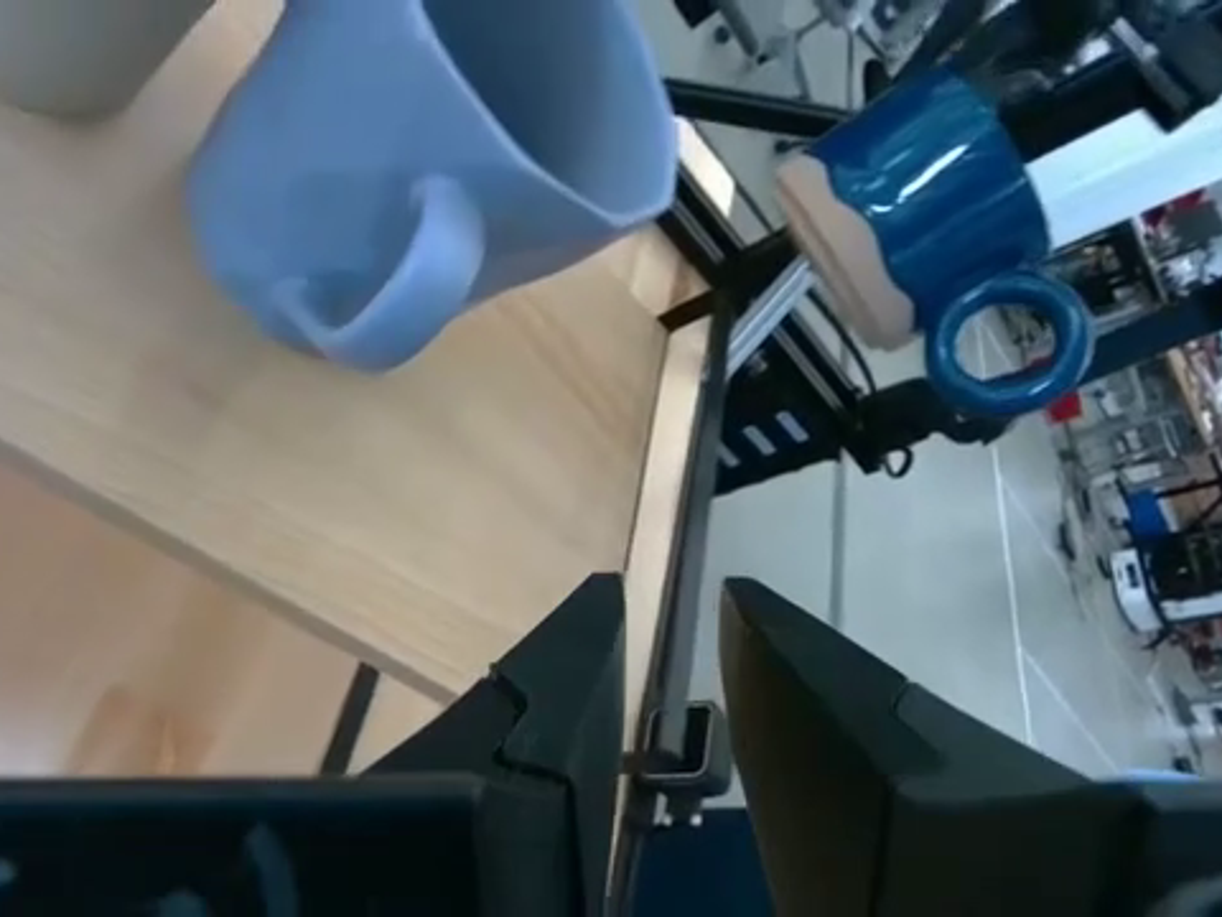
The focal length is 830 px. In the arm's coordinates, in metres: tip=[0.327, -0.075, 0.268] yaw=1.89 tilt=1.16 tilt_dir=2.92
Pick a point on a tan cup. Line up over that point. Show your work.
Tan cup: pixel (64, 54)
Where the gripper would land: (223, 748)
Offset right in the image ≈ -0.083 m
Offset up in the image ≈ 0.126 m
Image right, in the arm's axes = (cos(yaw), sin(yaw)) = (cos(1.89), sin(1.89)) = (-0.314, 0.949)
Image up, in the arm's axes = (-sin(yaw), cos(yaw)) = (-0.949, -0.314)
Move = offset right × image right + offset up × image up = -0.083 × (-0.314, 0.949) + 0.126 × (-0.949, -0.314) = (-0.094, -0.118) m
Target = tip + move = (0.327, -0.075) + (-0.094, -0.118) = (0.233, -0.193) m
Distance to move = √((-0.094)² + (-0.118)²) = 0.151 m
Lined up before moving (within 0.02 m)? 0.151 ≥ 0.02, so no
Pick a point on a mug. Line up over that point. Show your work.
Mug: pixel (436, 151)
Where the gripper would land: (223, 748)
Offset right in the image ≈ -0.029 m, after correcting for the viewing angle (in raw pixels, the point is right of the landing spot)
Offset up in the image ≈ 0.090 m
Image right, in the arm's axes = (cos(yaw), sin(yaw)) = (cos(1.89), sin(1.89)) = (-0.314, 0.949)
Image up, in the arm's axes = (-sin(yaw), cos(yaw)) = (-0.949, -0.314)
Move = offset right × image right + offset up × image up = -0.029 × (-0.314, 0.949) + 0.090 × (-0.949, -0.314) = (-0.076, -0.056) m
Target = tip + move = (0.327, -0.075) + (-0.076, -0.056) = (0.251, -0.131) m
Distance to move = √((-0.076)² + (-0.056)²) = 0.094 m
Lined up before moving (within 0.02 m)? 0.094 ≥ 0.02, so no
